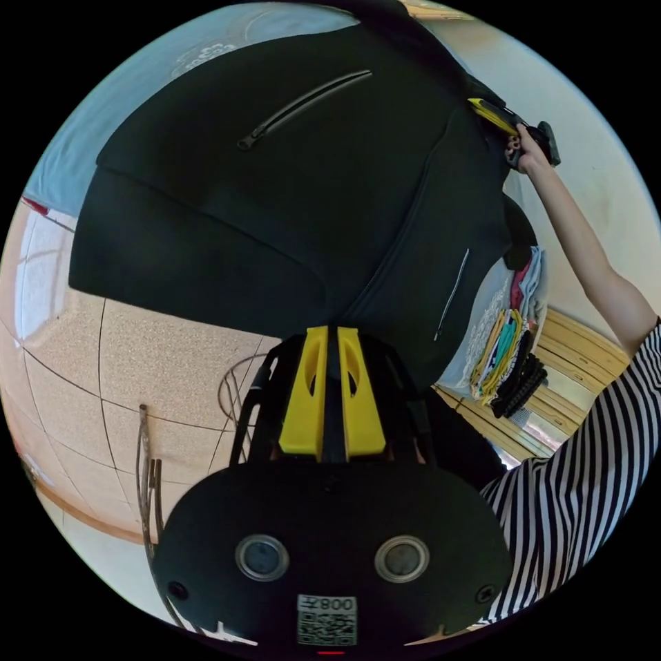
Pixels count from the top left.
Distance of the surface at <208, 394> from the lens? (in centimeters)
70.6 centimeters.
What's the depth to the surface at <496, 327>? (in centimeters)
65.8 centimeters.
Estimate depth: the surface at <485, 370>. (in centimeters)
65.6 centimeters.
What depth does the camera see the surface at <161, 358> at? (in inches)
21.6 inches.
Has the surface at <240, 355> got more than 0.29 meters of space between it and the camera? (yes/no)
Yes.
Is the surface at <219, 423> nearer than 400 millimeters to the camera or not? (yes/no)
No.
